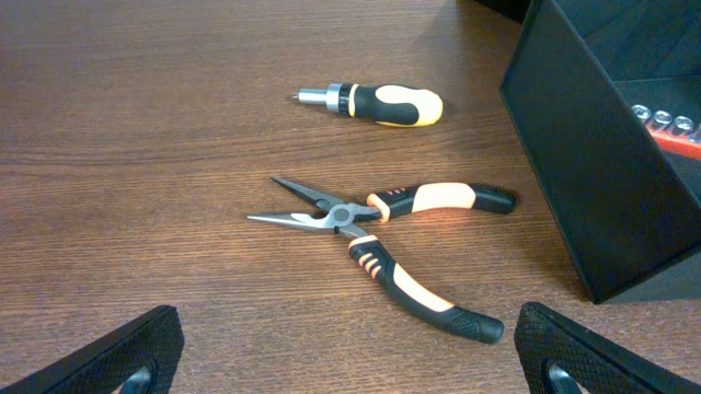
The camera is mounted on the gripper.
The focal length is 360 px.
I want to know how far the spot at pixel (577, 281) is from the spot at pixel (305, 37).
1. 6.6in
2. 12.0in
2.
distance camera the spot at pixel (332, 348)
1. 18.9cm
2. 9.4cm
1.
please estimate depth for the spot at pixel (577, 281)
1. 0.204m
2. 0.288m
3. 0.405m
1.
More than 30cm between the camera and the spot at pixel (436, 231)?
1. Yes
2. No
2.
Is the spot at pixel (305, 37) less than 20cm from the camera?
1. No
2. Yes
1.
